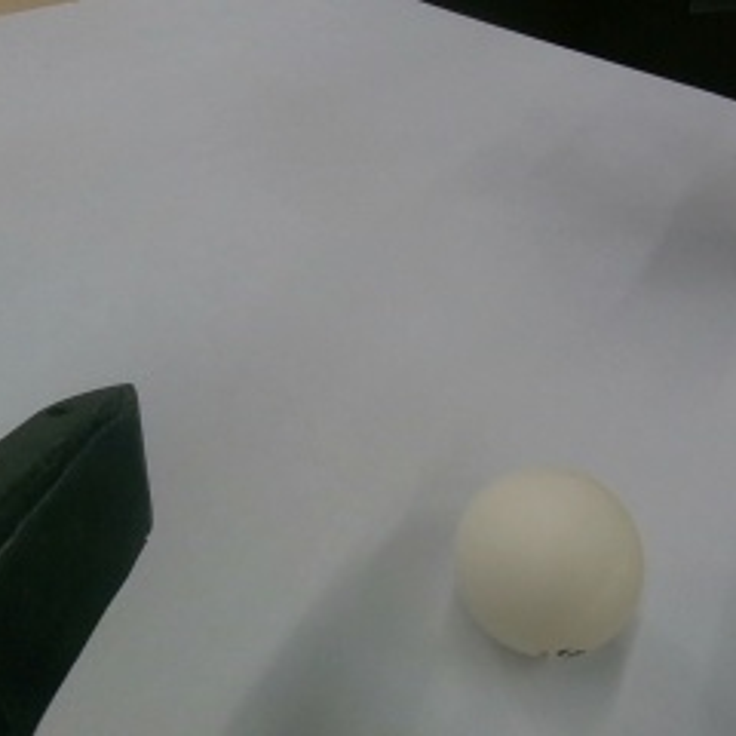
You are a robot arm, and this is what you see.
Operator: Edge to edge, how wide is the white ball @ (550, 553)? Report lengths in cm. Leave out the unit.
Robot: 3.8
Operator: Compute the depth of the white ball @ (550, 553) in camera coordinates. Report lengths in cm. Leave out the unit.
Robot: 13.1
